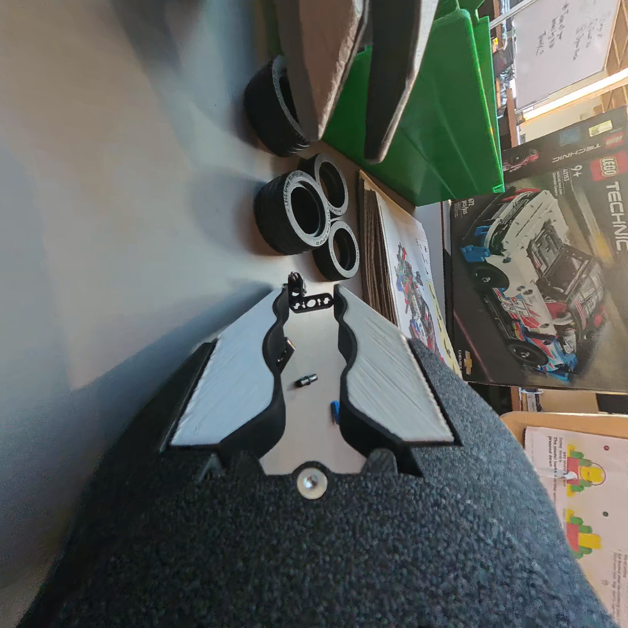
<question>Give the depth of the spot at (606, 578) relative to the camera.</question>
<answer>34.9 centimeters</answer>
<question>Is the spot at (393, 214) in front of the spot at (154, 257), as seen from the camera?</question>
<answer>no</answer>
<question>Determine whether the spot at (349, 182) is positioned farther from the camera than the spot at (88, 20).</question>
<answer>yes</answer>
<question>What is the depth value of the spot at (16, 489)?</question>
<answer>7.2 centimeters</answer>
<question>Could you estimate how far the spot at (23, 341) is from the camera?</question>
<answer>7.5 centimeters</answer>
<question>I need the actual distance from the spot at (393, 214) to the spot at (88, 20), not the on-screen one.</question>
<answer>26.2 centimeters</answer>
